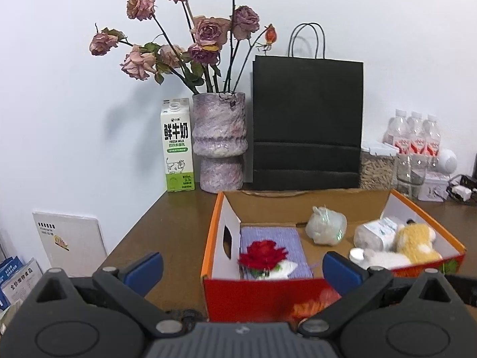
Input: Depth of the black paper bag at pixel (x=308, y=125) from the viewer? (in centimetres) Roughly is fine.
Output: 54 centimetres
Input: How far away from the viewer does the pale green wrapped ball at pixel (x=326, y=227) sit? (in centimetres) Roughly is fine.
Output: 36 centimetres
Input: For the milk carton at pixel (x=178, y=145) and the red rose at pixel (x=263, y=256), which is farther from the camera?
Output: the milk carton
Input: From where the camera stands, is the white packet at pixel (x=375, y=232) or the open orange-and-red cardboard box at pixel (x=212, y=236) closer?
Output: the open orange-and-red cardboard box
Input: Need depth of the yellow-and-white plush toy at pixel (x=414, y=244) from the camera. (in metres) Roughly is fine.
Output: 0.27 metres
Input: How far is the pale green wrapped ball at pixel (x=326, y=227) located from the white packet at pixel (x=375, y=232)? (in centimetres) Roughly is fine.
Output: 8 centimetres
